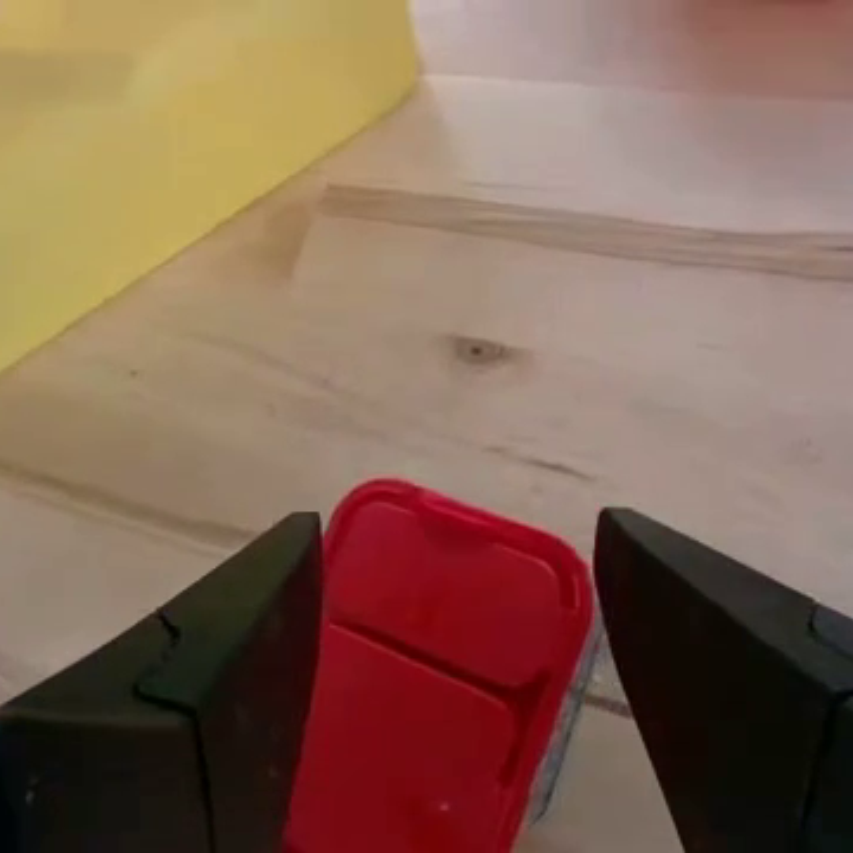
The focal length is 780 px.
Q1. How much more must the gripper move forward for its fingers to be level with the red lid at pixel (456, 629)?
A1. 0.009 m.

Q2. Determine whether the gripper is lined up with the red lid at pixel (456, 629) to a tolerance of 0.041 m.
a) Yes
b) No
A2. a

